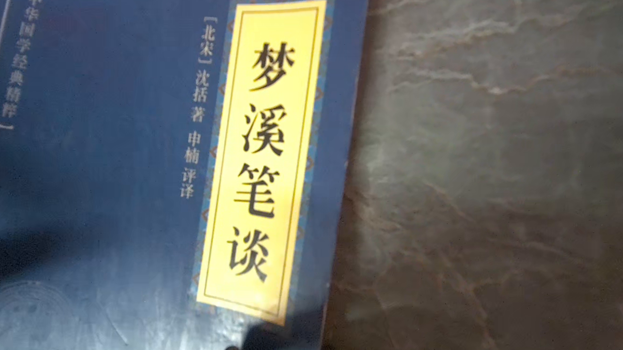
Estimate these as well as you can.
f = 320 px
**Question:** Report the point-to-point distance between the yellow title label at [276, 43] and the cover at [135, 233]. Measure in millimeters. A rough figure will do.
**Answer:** ~77 mm

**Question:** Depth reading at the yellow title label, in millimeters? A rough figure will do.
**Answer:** ~100 mm

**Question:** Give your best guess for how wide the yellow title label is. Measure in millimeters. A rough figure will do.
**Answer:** ~30 mm

